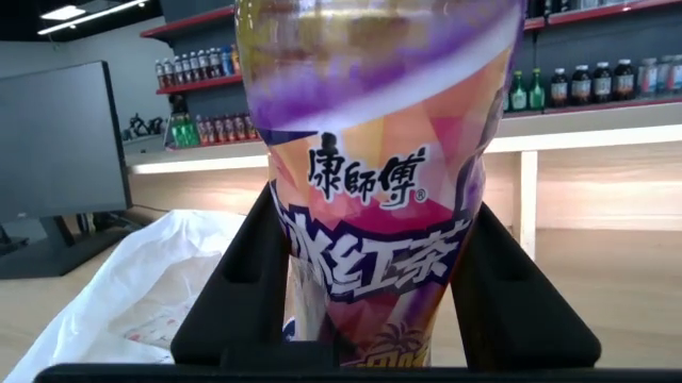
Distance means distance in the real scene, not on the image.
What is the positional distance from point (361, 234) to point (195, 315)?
0.126ft

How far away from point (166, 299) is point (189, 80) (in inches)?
75.22

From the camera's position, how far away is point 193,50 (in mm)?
2259

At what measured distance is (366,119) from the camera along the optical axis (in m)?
0.063

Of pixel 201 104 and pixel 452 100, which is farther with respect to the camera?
pixel 201 104

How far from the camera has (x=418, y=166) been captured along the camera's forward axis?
0.226ft

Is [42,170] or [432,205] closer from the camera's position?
[432,205]

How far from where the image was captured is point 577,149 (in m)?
0.500

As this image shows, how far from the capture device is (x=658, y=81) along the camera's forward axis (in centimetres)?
147.8

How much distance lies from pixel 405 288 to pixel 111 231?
95.7 centimetres

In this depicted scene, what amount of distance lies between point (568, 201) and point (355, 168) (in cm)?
57.9

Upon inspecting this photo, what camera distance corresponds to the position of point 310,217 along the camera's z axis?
7.8 cm

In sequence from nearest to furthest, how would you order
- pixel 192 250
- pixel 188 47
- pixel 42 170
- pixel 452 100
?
pixel 452 100, pixel 192 250, pixel 42 170, pixel 188 47

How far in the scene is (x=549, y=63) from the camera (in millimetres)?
1800

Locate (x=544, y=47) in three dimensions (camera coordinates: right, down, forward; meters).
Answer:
(1.053, -0.762, 1.785)

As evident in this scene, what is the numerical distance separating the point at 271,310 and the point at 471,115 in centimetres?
5.8

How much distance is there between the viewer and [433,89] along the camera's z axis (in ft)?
0.199

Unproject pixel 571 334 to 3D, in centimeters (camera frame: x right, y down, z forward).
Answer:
(4.5, 2.7, 6.7)

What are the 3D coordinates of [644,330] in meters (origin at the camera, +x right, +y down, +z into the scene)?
(0.304, 0.134, 0.350)

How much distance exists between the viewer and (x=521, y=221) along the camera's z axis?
473 millimetres

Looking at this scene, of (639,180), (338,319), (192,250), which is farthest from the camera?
(192,250)

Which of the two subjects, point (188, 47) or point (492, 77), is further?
point (188, 47)

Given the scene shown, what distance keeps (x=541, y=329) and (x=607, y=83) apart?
77.42 inches
